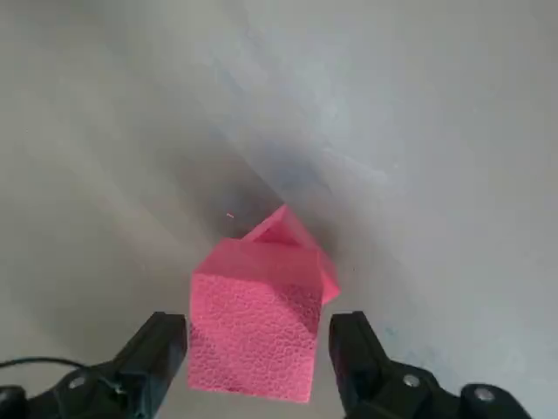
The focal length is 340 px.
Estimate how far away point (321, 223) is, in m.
0.27
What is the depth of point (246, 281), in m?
0.15
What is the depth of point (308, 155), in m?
0.26
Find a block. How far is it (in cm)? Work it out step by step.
Position in the image: (256, 291)
Edge pixels: (190, 311), (318, 326)
Size in the image = √((318 − 190)² + (326 − 311)²) = 129 px
Real size ≈ 5.7 cm
Depth = focal length × real size ÷ size in the image = 340 × 5.7 ÷ 129 = 15.0 cm
